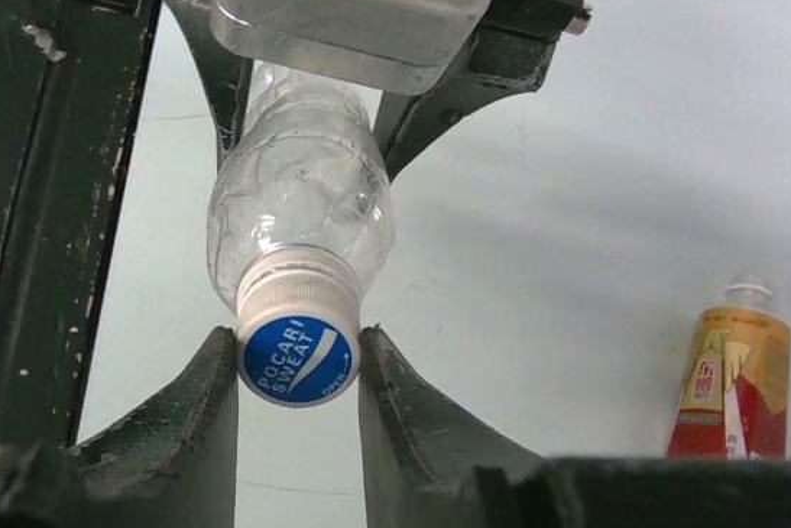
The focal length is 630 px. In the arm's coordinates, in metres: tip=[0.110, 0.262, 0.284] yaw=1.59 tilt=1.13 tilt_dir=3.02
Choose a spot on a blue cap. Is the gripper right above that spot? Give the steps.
Blue cap: at (298, 360)
Going straight down, the gripper lands at: (300, 338)
Offset right in the image ≈ -0.003 m
Offset up in the image ≈ -0.006 m
Image right, in the arm's axes = (cos(yaw), sin(yaw)) = (cos(1.59), sin(1.59)) = (-0.019, 1.000)
Image up, in the arm's axes = (-sin(yaw), cos(yaw)) = (-1.000, -0.019)
Move = offset right × image right + offset up × image up = -0.003 × (-0.019, 1.000) + (-0.006) × (-1.000, -0.019) = (0.006, -0.003) m
Target = tip + move = (0.110, 0.262) + (0.006, -0.003) = (0.116, 0.259) m
Distance to move = √(0.006² + (-0.003)²) = 0.007 m
Lined up (within 0.02 m)? 0.007 < 0.02, so yes
